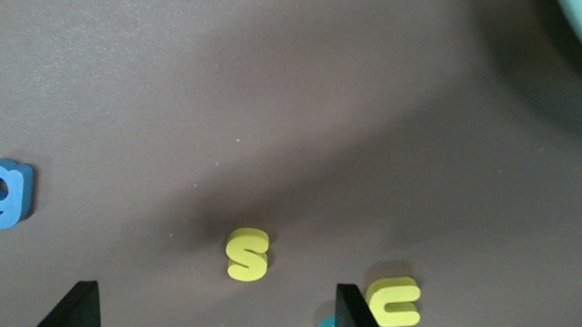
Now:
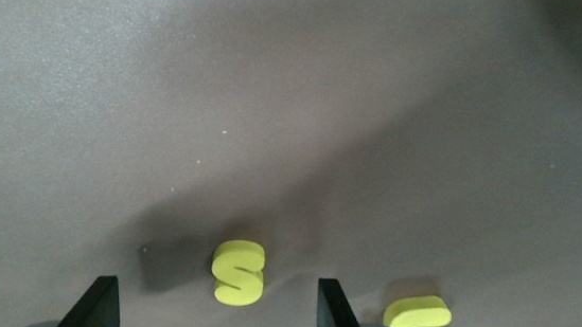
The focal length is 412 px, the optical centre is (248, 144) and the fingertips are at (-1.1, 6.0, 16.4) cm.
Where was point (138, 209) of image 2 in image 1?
[167, 201]
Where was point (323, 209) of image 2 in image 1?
[318, 202]
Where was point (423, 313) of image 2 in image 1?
[397, 290]
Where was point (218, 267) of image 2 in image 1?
[231, 249]
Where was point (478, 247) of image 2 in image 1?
[443, 236]
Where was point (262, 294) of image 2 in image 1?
[266, 272]
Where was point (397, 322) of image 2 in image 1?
[376, 297]
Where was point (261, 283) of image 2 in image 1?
[265, 262]
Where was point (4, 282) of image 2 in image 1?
[55, 260]
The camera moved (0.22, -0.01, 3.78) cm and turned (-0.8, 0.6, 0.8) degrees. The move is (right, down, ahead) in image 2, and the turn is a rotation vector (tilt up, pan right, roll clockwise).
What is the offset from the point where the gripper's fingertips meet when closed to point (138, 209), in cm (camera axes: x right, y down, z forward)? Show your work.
Match in image 1: (167, 201)
Lens distortion: small
Without the rotation = (167, 201) rotated by (0.8, -0.6, -0.8) degrees = (163, 196)
Parallax in x = 163 − 138 = 25 px
Pixels from centre = 163 − 248 = -85 px
Depth = (focal length × move right − pixels from centre × move ahead) ÷ parallax = (412 × 0.22 − (-85) × 3.78) ÷ 25 = (90.64 − (-321.3)) ÷ 25 = 411.94 ÷ 25 = 16.5 cm
Right of the camera = (x − centre x) × depth ÷ focal length = (138 − 248) × 16.5 ÷ 412 = -4.4 cm
Down from the camera = (y − centre y) × depth ÷ focal length = (209 − 144) × 16.5 ÷ 412 = 2.6 cm
Offset = (right, down, depth) − fingertips = (-4.4, 2.6, 16.5) − (-1.1, 6.0, 16.4) = (-3.3, -3.4, 0.1) cm
Is that point where the fingertips would close? no
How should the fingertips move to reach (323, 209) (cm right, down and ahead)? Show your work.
Match in image 1: (318, 202)
Lens distortion: small, but the shift is too small to rely on once the turn is undone
Depth by eye ≈ 15.4 cm
Right of the camera = (x − centre x) × depth ÷ focal length = (323 − 248) × 15.4 ÷ 412 = 2.8 cm
Down from the camera = (y − centre y) × depth ÷ focal length = (209 − 144) × 15.4 ÷ 412 = 2.4 cm
Offset = (right, down, depth) − fingertips = (2.8, 2.4, 15.4) − (-1.1, 6.0, 16.4) = (3.9, -3.6, -1.0) cm
Is that point where the fingertips would close? no
